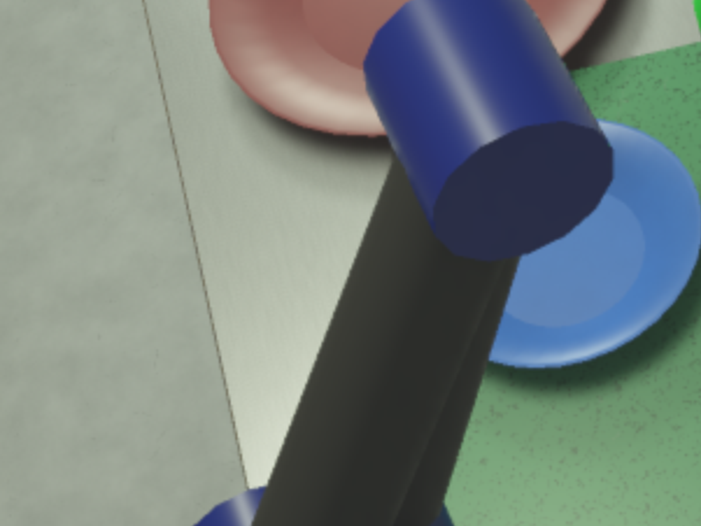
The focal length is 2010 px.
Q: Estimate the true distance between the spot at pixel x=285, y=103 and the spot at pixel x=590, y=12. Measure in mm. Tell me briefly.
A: About 190 millimetres.
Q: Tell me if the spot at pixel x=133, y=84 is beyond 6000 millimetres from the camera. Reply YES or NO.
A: NO
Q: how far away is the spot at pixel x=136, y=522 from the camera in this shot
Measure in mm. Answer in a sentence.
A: It's about 2178 millimetres away.
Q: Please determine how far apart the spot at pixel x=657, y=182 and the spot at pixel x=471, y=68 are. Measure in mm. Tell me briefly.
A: Roughly 460 millimetres in a straight line.
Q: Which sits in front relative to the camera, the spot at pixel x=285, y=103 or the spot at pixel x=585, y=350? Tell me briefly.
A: The spot at pixel x=585, y=350, I think.
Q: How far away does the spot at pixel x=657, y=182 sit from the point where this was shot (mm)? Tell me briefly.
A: Approximately 1097 millimetres.
